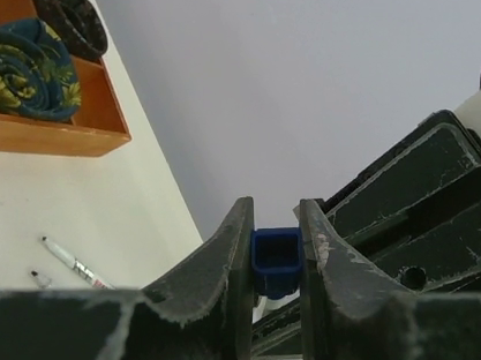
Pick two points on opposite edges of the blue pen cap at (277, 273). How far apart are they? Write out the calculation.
Actual size ≈ 1.9 cm
Edge pixels: (277, 229), (277, 298)
Size in the image = 298 - 229 = 69 px
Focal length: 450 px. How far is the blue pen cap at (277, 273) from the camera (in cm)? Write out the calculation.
Distance = focal length · actual size / size in the image = 450 · 1.9 / 69 = 12.4 cm
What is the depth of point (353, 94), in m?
0.658
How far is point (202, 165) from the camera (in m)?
0.712
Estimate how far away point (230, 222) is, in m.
0.119
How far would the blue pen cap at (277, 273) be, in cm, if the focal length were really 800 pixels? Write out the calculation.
Distance = focal length · actual size / size in the image = 800 · 1.9 / 69 = 22.0 cm
